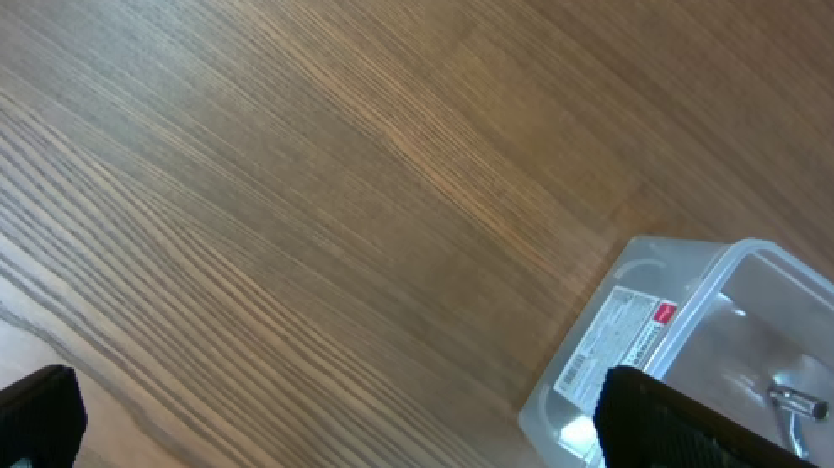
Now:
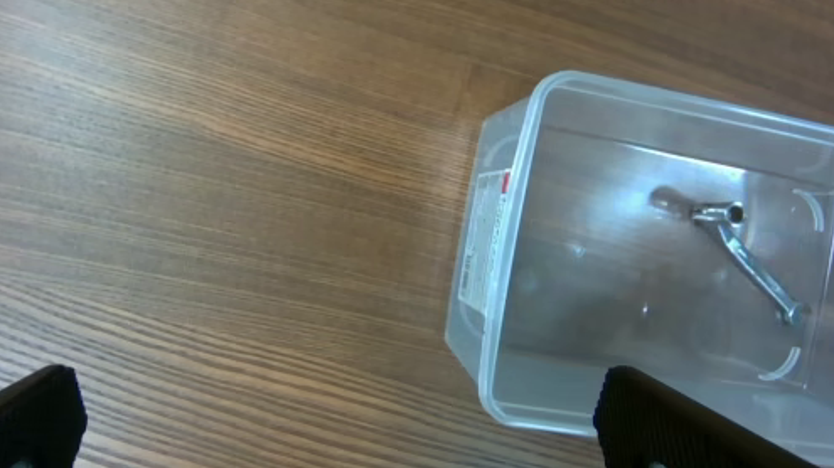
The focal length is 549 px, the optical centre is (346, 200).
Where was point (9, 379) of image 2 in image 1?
[121, 299]
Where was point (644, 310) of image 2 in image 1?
hidden
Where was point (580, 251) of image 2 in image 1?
hidden
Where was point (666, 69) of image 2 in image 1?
[801, 255]
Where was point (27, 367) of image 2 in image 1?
[142, 295]
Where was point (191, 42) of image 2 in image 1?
[412, 61]
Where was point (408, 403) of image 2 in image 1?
[461, 461]
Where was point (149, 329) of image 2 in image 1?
[265, 304]
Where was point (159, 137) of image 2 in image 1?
[348, 134]
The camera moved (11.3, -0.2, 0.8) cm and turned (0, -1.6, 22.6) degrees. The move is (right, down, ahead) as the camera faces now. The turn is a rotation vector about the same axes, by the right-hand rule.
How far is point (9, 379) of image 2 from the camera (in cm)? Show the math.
In image 1: (121, 299)
Lens distortion: small
Without the rotation = (121, 299) rotated by (0, 1.6, -22.6) degrees = (193, 373)
Disparity in x = 193 - 9 = 184 px
Pixels from centre = 193 - 346 = -153 px
Depth = (focal length × move right - pixels from centre × move ahead) / disparity = (549 × 11.3 - (-153) × 0.8) / 184 = (6203.7 - (-122.4)) / 184 = 6326.1 / 184 = 34.4 cm
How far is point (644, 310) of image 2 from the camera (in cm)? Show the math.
In image 1: hidden, so can't triangulate
Depth ≈ 39.1 cm
